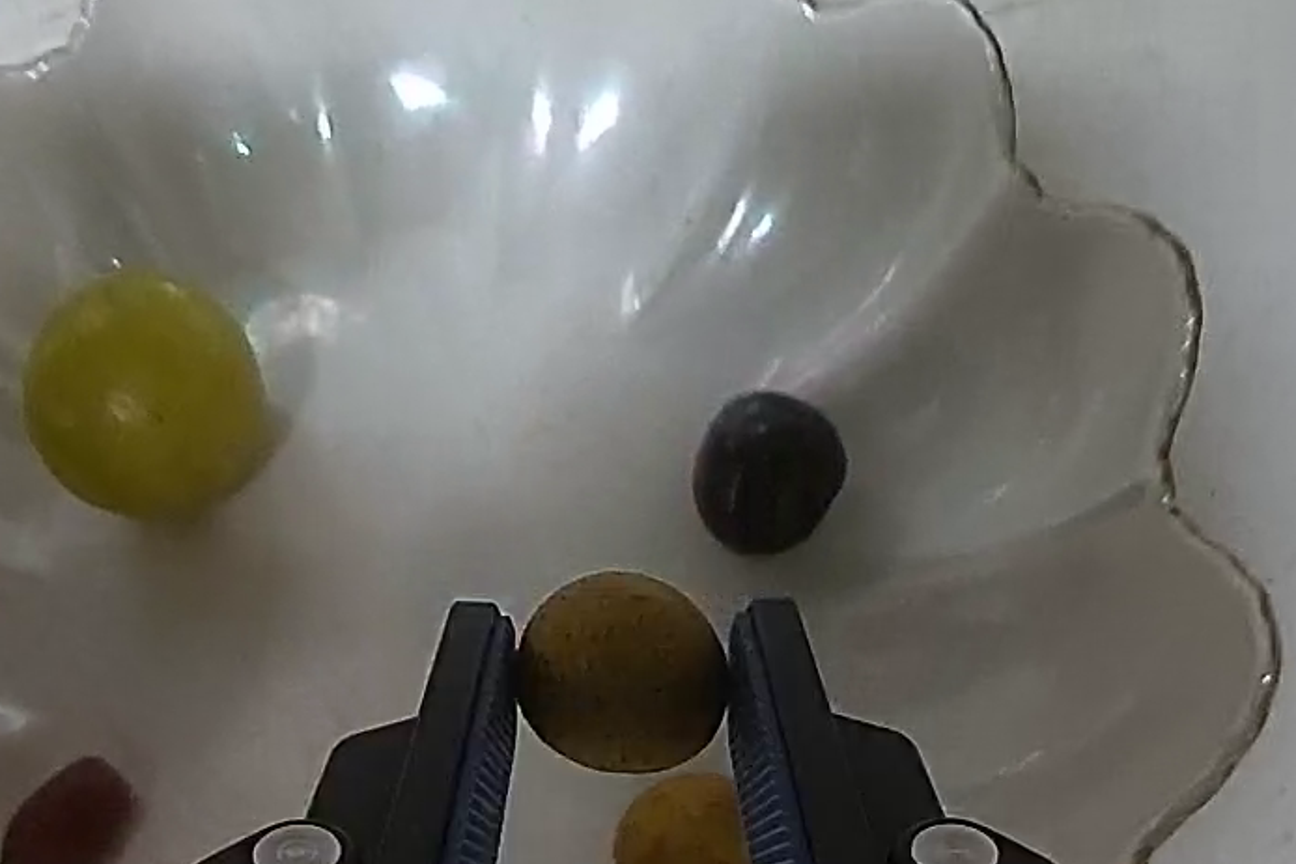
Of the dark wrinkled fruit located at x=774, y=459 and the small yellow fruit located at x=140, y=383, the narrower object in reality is the dark wrinkled fruit.
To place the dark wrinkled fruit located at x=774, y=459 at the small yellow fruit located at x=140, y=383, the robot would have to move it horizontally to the left in the image.
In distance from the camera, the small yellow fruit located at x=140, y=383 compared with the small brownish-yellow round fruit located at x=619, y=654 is farther.
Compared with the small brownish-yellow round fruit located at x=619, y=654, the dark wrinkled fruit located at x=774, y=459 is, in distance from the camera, farther.
